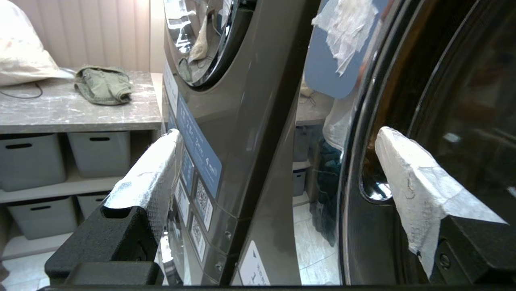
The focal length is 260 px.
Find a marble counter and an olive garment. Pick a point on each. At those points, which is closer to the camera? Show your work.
Marble counter: pixel (80, 112), depth ≈ 107.6 cm
Olive garment: pixel (102, 84), depth ≈ 118.8 cm
Compare the depths: 107.6 < 118.8
Closer to the camera: marble counter
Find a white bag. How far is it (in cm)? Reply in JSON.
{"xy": [19, 60], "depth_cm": 104.8}
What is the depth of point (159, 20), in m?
1.354
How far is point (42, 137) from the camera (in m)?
1.088
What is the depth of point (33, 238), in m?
1.432
